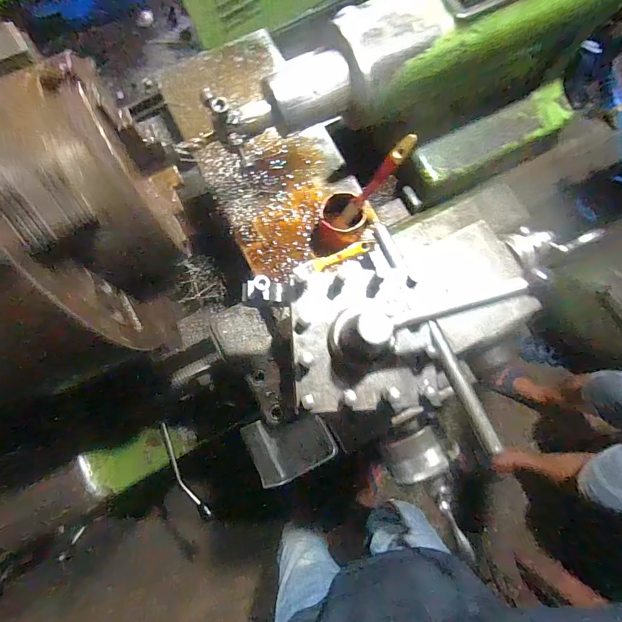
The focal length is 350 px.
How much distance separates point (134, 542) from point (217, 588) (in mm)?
347

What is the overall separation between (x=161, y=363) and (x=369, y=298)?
65.0 centimetres

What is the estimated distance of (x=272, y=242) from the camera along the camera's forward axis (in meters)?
0.530

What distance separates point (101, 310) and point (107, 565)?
1.357m

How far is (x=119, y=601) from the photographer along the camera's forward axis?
119.5 cm

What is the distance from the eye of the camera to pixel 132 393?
31.18 inches

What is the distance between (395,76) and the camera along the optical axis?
0.403 metres

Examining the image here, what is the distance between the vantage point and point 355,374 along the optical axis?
333 mm

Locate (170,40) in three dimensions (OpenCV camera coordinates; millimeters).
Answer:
(-531, -1023, 1305)

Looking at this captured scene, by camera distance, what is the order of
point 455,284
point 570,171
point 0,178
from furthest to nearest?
point 570,171 > point 455,284 > point 0,178

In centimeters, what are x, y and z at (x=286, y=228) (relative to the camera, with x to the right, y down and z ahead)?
(-3.8, -12.8, 53.7)

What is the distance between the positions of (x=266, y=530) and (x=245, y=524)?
0.270 ft

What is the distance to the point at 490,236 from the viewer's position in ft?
1.547

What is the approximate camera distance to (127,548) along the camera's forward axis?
4.090 ft

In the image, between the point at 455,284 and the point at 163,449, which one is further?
the point at 163,449

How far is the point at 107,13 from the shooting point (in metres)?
1.224

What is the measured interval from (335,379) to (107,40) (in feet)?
5.068

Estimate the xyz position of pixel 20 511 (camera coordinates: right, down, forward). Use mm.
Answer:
(-520, 359, 619)

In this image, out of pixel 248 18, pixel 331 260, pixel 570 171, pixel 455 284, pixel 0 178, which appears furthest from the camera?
pixel 248 18

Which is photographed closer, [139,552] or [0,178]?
[0,178]

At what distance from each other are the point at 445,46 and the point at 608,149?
51.2 centimetres

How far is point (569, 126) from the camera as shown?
0.700m

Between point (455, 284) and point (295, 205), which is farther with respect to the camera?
point (295, 205)
